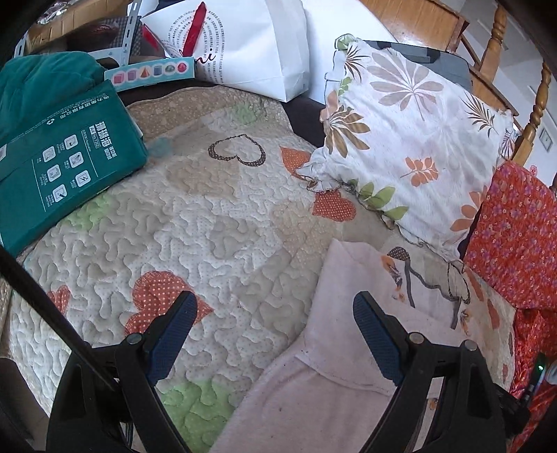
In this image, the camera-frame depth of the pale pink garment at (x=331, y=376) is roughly 185 mm.
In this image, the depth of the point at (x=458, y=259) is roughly 367 mm.
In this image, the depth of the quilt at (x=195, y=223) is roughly 252 mm.
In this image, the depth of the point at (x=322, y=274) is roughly 270 mm.
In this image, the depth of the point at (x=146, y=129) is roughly 300 mm.
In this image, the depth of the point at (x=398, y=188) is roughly 356 mm.
